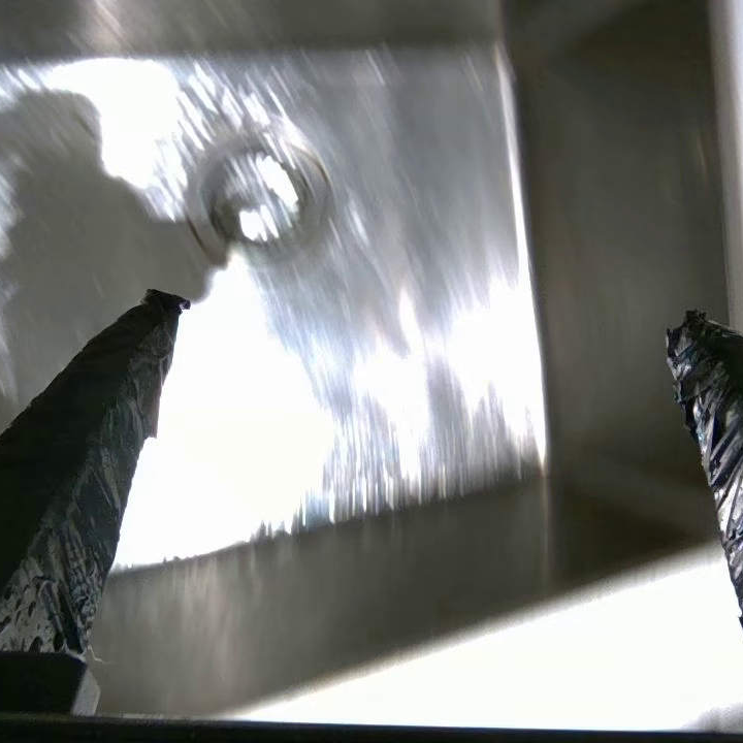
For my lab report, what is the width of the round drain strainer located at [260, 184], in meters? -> Around 0.104 meters
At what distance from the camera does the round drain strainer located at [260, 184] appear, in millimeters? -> Around 525 millimeters
